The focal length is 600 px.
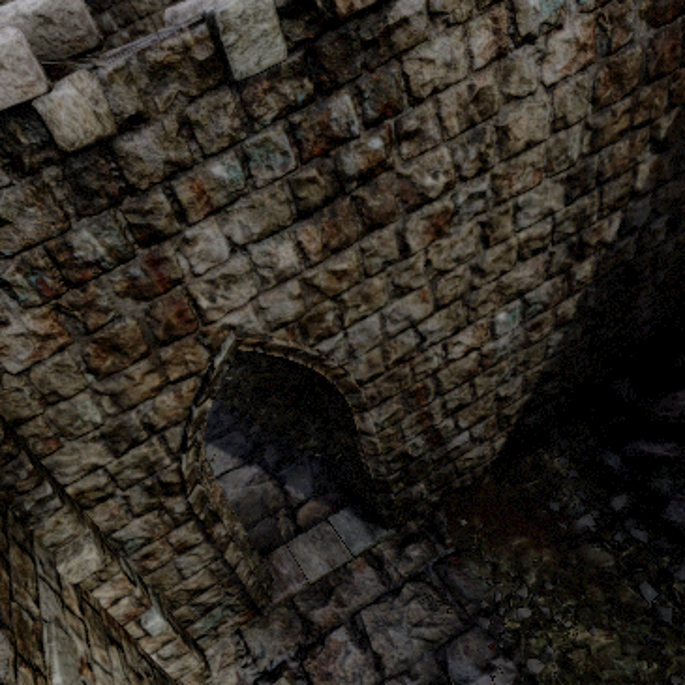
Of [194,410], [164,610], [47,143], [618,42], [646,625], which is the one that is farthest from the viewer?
[646,625]

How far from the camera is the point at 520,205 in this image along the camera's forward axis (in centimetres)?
605

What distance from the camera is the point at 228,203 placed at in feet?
14.9

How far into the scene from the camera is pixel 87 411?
479cm

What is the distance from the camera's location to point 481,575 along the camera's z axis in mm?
7566

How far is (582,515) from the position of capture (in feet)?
25.5

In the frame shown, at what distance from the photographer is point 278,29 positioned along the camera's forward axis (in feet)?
13.1

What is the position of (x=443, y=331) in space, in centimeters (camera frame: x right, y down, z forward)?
(102, -11, 651)

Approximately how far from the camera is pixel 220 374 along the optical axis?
528 cm

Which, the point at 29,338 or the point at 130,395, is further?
the point at 130,395

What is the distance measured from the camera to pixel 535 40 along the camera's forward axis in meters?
5.17

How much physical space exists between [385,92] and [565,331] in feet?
13.3

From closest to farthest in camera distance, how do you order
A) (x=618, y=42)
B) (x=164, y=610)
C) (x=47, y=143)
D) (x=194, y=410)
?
1. (x=47, y=143)
2. (x=194, y=410)
3. (x=618, y=42)
4. (x=164, y=610)

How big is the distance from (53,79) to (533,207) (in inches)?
176

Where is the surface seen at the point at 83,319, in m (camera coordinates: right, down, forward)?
(-2.00, -0.17, 4.39)

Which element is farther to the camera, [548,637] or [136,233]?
[548,637]

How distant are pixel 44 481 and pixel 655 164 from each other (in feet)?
21.9

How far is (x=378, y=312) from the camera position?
589 centimetres

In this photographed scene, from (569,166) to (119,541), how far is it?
5.69 metres

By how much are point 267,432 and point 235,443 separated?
57 centimetres

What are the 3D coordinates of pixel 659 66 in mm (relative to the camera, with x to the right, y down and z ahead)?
(2818, -2492, 5924)

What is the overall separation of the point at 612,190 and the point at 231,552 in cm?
556

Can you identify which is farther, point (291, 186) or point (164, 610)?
point (164, 610)
